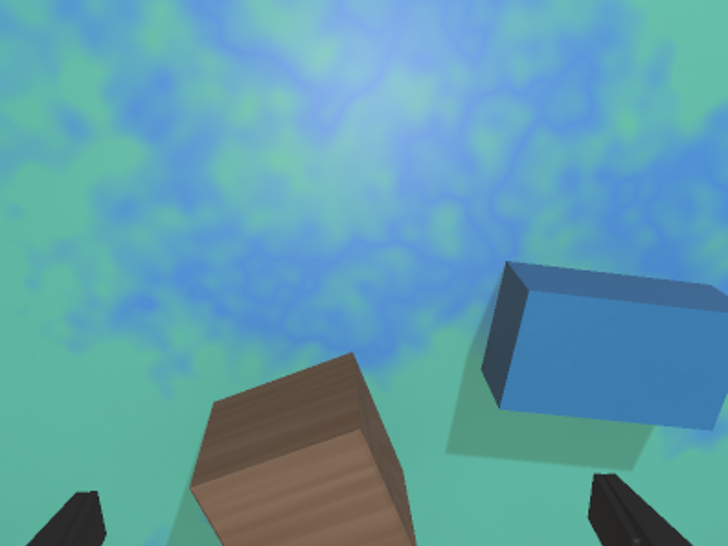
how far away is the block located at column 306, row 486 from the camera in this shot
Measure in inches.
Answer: 5.8 in
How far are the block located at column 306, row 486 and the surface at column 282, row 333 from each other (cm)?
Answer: 4.4 cm
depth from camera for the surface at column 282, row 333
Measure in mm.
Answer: 179 mm
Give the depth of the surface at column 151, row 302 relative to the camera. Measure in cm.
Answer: 17.4 cm
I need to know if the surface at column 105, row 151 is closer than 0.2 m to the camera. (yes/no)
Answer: Yes
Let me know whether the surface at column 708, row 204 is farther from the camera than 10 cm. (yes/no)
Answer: Yes
